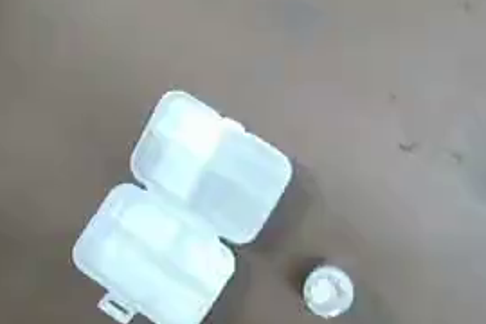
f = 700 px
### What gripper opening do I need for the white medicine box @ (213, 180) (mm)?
About 100 millimetres across.

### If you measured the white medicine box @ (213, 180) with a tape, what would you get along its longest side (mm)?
It's 164 millimetres long.

